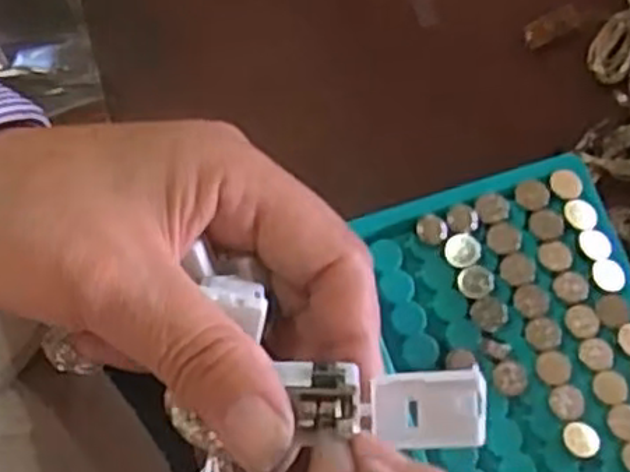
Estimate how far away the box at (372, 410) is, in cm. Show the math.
Endpoints: (290, 405), (487, 410)
True size ≈ 4.9 cm
Size in the image = sqrt((487 - 290)^2 + (410 - 405)^2) = 197 px
Focal length ≈ 880 px
Distance from the camera = focal length * true size / size in the image = 880 * 4.9 / 197 = 21.9 cm
